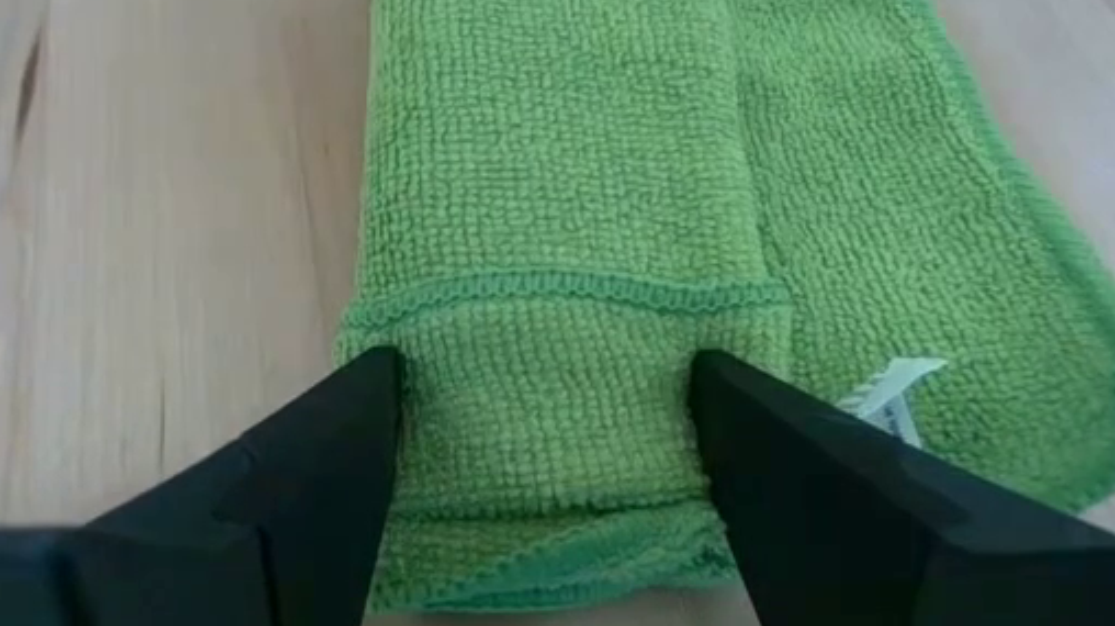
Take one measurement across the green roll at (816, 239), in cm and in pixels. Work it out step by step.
True span ≈ 12.2 cm
Edges: (361, 246), (1085, 235)
Apparent span = √((1085 - 361)² + (246 - 235)²) = 724 px
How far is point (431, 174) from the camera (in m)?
0.117
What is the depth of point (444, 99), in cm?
12.3
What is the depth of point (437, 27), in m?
0.128
